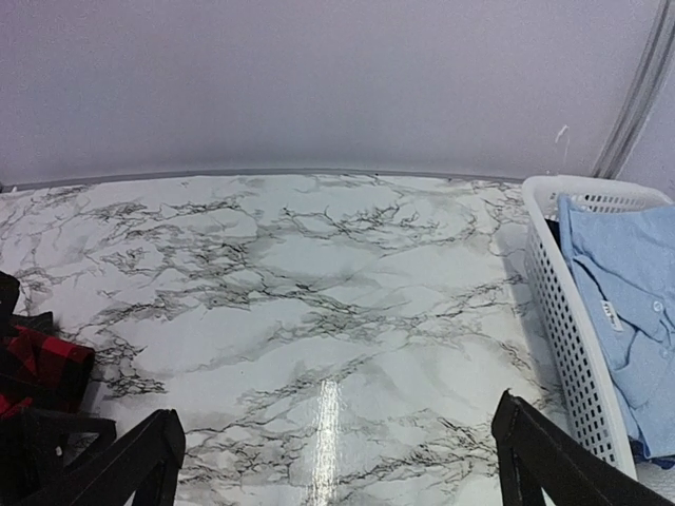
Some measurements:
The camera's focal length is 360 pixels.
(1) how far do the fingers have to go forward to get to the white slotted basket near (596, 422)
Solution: 6.9cm
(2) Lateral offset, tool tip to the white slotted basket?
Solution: right by 21.3cm
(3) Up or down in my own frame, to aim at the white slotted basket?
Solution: down
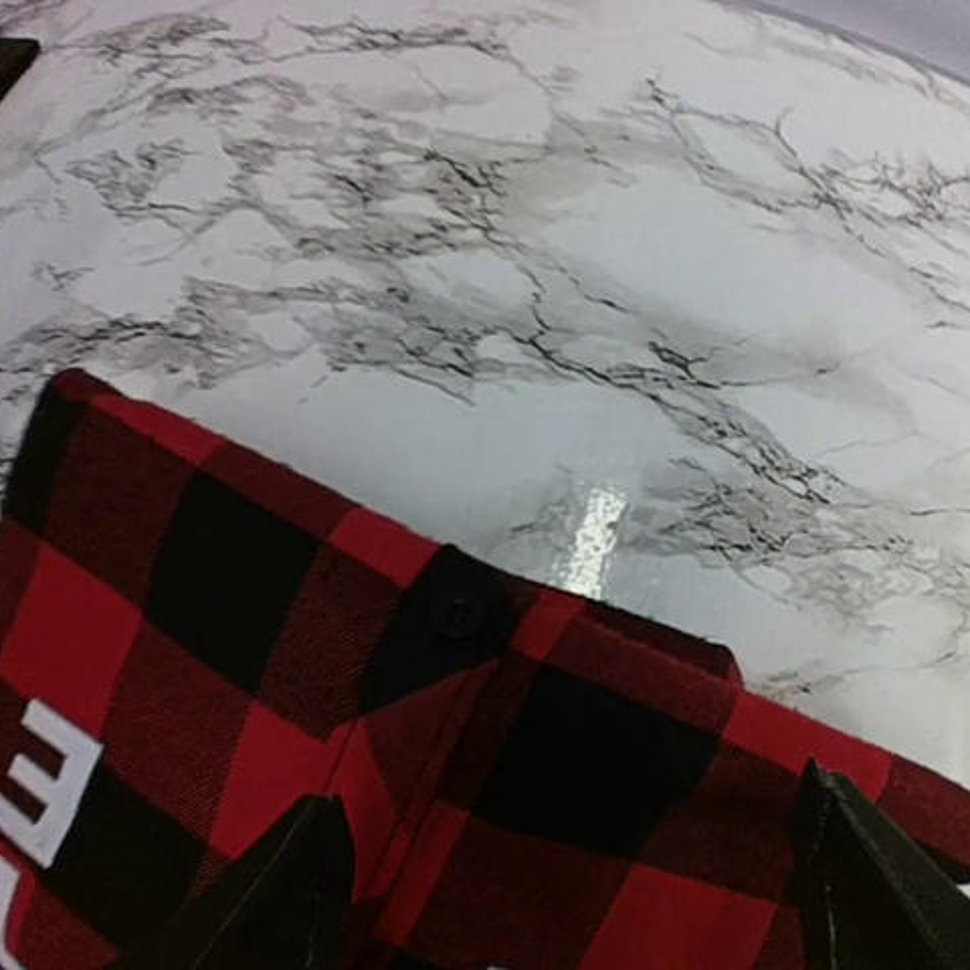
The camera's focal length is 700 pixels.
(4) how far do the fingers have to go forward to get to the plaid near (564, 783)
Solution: 3.3cm
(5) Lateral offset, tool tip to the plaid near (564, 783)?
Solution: right by 0.2cm
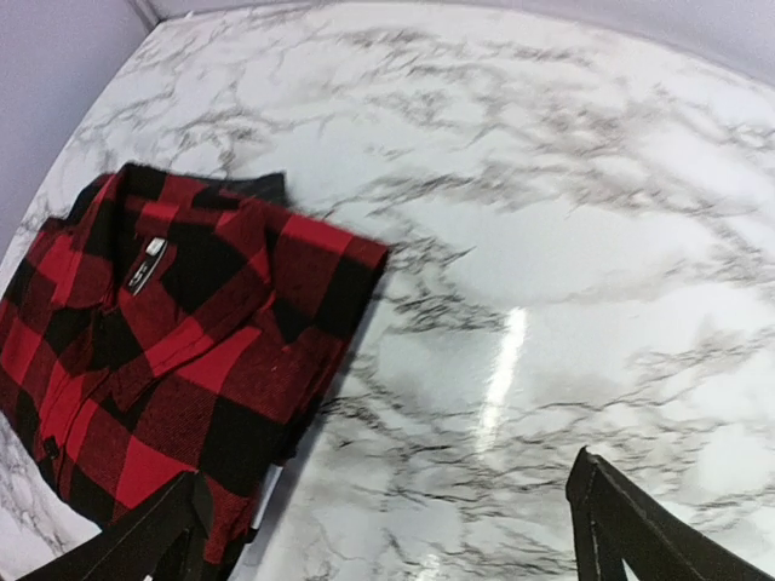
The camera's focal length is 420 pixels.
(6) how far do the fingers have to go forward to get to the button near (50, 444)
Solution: 5.9cm
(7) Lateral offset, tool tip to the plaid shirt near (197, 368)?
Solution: left by 8.5cm
